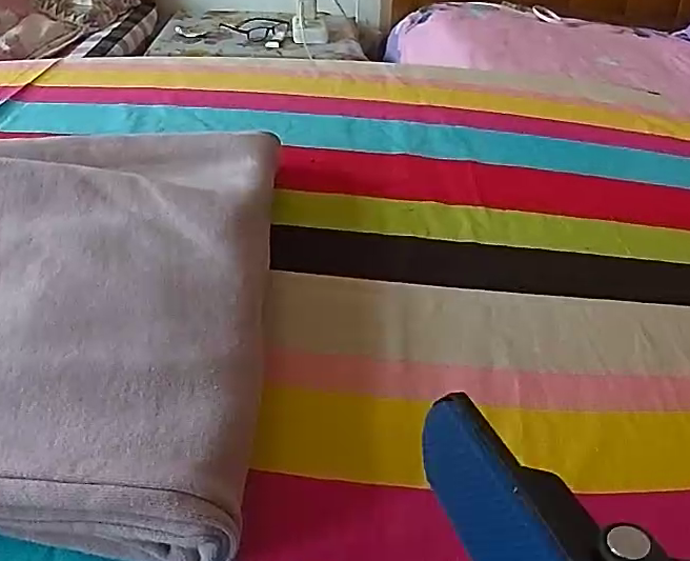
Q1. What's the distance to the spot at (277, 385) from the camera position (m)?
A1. 0.284 meters

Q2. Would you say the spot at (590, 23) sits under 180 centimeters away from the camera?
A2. Yes

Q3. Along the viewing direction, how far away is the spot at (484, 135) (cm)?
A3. 51.6 centimeters

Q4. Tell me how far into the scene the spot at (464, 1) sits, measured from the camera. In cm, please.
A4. 148.4 centimeters

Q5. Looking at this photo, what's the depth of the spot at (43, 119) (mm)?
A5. 483 millimeters

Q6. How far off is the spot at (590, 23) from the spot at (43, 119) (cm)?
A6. 134.7 centimeters

